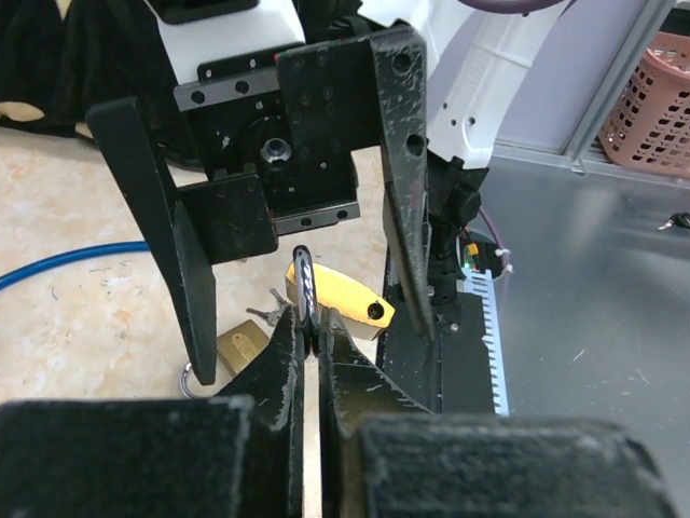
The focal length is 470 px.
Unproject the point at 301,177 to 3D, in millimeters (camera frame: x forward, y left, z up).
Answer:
(239, 23, 42)

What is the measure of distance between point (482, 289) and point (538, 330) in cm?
7.7

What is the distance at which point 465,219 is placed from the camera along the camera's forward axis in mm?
526

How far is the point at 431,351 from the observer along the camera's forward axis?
0.509m

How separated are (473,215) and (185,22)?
0.411 metres

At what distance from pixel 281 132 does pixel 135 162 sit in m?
0.070

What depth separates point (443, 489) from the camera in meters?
0.031

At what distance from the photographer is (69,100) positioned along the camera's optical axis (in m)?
0.619

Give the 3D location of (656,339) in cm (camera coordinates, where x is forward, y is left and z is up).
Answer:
(56.2, -36.1, -9.3)

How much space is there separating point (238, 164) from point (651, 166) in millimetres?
820

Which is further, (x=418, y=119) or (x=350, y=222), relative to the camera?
(x=350, y=222)

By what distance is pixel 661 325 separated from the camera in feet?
1.903

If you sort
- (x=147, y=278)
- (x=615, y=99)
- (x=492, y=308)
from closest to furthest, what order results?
(x=147, y=278) < (x=492, y=308) < (x=615, y=99)

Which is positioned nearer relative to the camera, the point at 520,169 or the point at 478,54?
the point at 478,54

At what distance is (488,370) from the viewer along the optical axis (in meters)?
0.497

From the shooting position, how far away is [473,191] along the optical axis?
509mm

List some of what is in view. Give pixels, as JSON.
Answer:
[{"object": "small brass padlock", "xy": [341, 296]}]

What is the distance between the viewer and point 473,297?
568 millimetres
